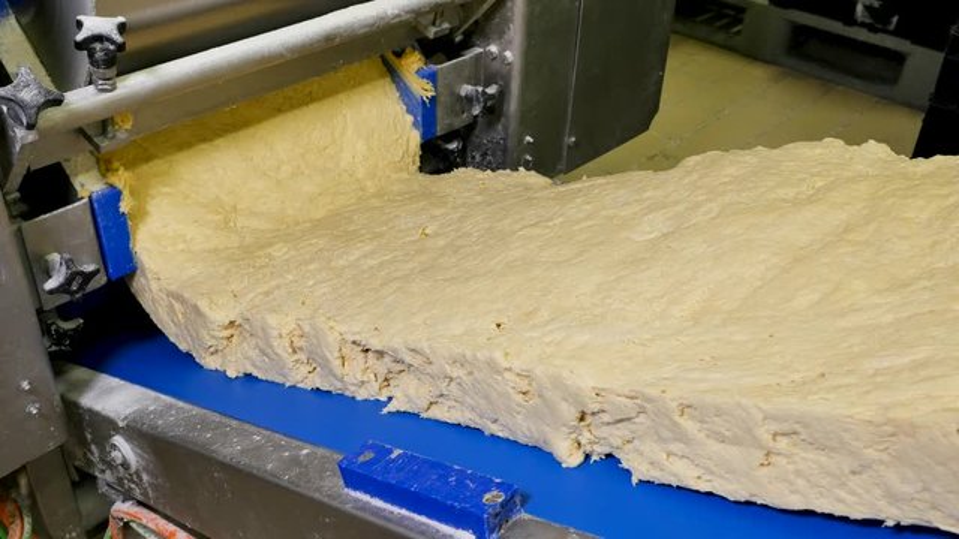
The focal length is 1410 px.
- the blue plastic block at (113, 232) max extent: 0.09m
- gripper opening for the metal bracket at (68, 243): 0.10m
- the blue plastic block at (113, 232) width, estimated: 0.03m
